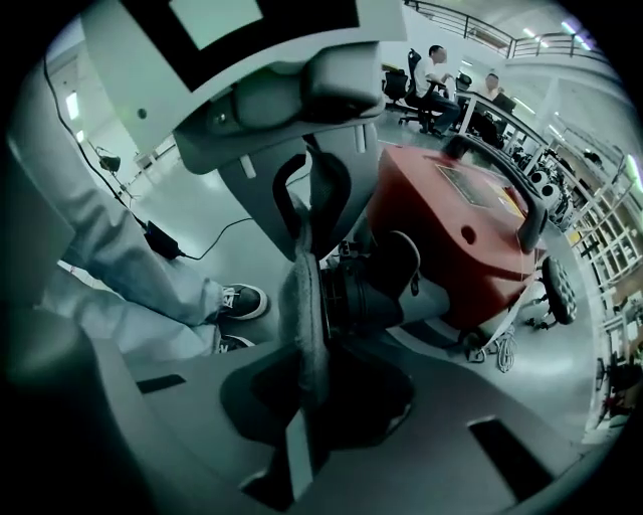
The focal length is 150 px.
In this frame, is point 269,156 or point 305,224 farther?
point 305,224

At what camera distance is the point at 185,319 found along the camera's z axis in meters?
0.306

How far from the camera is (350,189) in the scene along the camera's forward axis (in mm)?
90

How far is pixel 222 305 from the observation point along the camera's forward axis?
0.398 m

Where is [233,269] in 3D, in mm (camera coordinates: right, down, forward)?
(-339, 49, 535)

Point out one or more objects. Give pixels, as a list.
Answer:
- red vacuum cleaner (472, 236)
- grey dust bag (300, 292)

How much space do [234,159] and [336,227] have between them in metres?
0.076

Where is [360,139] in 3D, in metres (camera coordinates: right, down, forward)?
(0.021, -0.066, 0.072)

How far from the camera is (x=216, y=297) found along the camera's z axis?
15.49 inches

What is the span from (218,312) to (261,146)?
0.487m

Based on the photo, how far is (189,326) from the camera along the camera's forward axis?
1.043ft

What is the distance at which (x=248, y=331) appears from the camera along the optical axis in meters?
0.419

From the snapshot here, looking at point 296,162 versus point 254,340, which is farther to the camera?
point 254,340

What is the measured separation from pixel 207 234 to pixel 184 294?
1.395 ft

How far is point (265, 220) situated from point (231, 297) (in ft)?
1.415

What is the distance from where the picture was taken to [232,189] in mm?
71

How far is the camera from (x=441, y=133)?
4.421 ft

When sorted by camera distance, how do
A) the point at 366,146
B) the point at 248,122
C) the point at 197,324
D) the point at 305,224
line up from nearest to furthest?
the point at 248,122 < the point at 366,146 < the point at 305,224 < the point at 197,324
